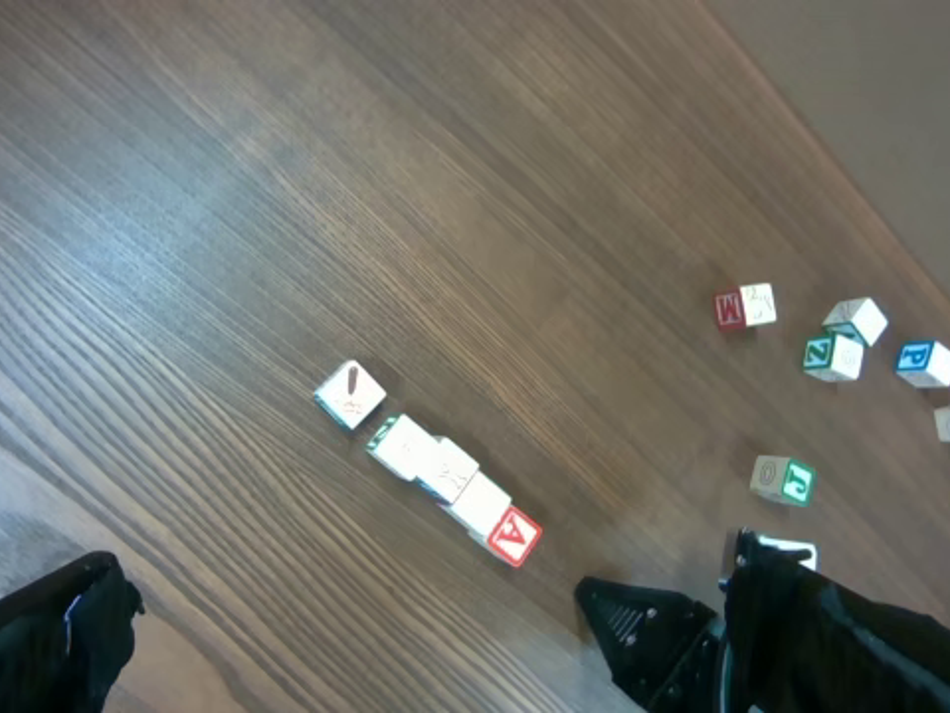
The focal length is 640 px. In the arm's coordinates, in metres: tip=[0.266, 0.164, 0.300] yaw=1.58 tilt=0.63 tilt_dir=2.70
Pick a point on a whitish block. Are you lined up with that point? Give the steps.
Whitish block: at (351, 395)
Where the gripper would land if lowered vertically: (284, 461)
Gap right in the image ≈ 0.035 m
Gap up in the image ≈ 0.041 m
Image right, in the arm's axes = (cos(yaw), sin(yaw)) = (cos(1.58), sin(1.58)) = (-0.009, 1.000)
Image up, in the arm's axes = (-sin(yaw), cos(yaw)) = (-1.000, -0.009)
Move = gap right × image right + gap up × image up = 0.035 × (-0.009, 1.000) + 0.041 × (-1.000, -0.009) = (-0.041, 0.035) m
Target = tip + move = (0.266, 0.164) + (-0.041, 0.035) = (0.225, 0.199) m
Distance to move = √((-0.041)² + 0.035²) = 0.054 m
Lined up (within 0.02 m)? 0.054 ≥ 0.02, so no
